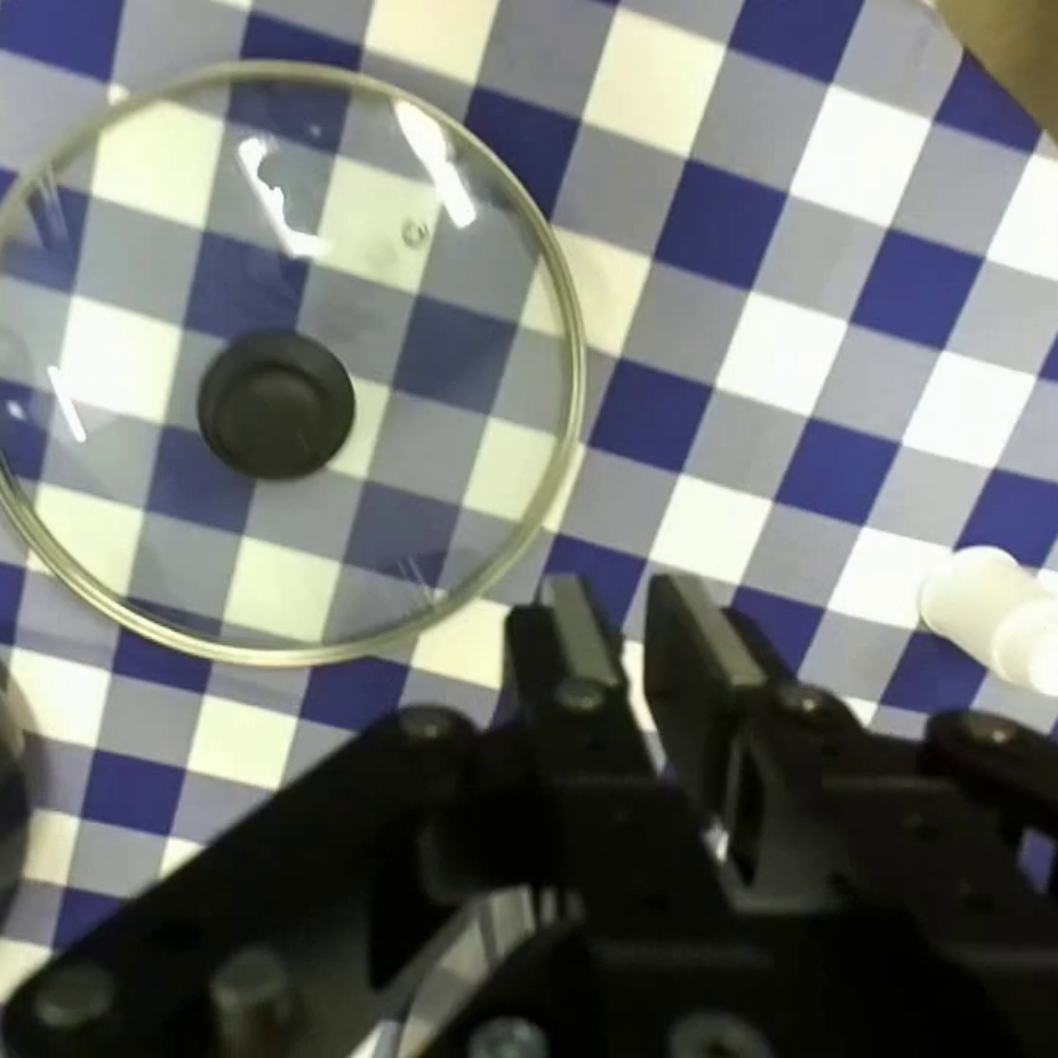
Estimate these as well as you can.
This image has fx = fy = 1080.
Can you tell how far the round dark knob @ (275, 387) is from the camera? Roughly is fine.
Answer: ~39 centimeters.
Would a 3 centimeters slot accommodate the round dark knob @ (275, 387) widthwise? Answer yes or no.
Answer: No.
